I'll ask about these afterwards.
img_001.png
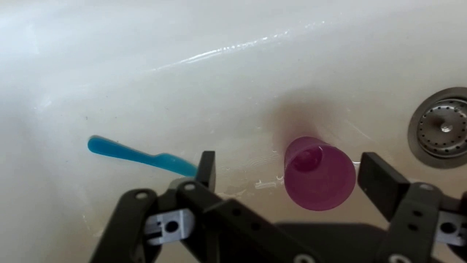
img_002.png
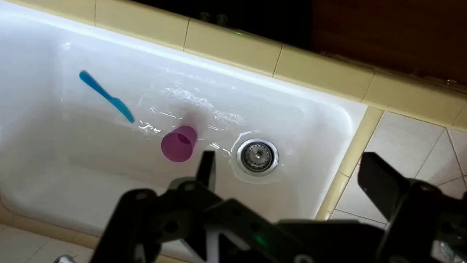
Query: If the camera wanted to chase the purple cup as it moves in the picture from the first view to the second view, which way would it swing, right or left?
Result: Left
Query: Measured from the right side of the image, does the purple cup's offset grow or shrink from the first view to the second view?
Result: Grow
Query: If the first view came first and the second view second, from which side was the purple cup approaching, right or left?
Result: Right
